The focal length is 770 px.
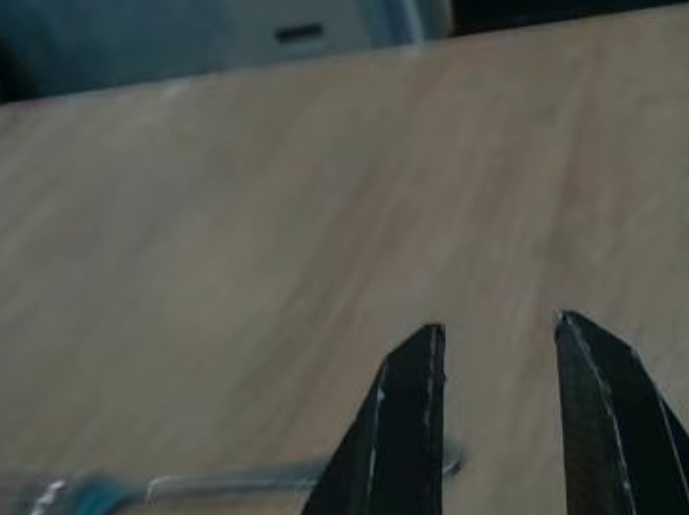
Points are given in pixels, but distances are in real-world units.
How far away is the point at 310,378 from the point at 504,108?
8.32 inches

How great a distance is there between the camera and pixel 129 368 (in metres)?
0.381

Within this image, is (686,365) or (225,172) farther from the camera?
(225,172)

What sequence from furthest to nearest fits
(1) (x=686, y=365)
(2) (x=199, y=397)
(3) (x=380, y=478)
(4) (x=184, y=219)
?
(4) (x=184, y=219) > (2) (x=199, y=397) > (1) (x=686, y=365) > (3) (x=380, y=478)

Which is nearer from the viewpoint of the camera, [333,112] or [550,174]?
[550,174]

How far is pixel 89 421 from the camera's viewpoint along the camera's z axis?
0.359 meters

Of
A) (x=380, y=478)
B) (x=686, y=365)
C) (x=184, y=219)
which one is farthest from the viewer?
(x=184, y=219)

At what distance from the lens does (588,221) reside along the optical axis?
345mm

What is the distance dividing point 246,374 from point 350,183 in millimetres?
143

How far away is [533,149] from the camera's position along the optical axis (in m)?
0.406

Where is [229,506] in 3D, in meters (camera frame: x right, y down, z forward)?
(-0.042, 0.091, 0.292)

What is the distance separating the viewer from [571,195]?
14.35 inches

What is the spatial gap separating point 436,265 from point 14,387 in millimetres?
217

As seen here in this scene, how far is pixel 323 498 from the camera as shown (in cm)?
7.8

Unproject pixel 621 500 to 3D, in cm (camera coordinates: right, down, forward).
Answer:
(2.6, 2.3, 7.1)

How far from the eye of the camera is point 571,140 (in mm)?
399

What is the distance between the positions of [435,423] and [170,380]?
0.296 meters

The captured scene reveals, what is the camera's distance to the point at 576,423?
3.54 inches

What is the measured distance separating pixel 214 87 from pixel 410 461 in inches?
23.20

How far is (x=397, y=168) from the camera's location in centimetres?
44.1

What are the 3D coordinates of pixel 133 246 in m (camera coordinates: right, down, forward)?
(-0.123, -0.007, 0.475)

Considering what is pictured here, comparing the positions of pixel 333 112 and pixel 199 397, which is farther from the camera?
pixel 333 112

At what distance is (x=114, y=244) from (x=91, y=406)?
5.58 inches
